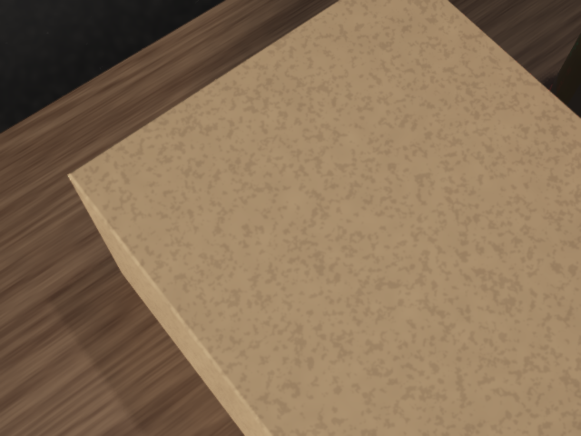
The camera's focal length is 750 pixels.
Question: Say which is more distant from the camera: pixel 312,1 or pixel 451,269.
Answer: pixel 312,1

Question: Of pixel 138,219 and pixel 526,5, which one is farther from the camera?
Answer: pixel 526,5

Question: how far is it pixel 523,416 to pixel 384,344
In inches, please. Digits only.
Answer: 1.6

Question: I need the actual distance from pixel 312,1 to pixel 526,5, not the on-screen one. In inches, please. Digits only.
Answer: 4.0

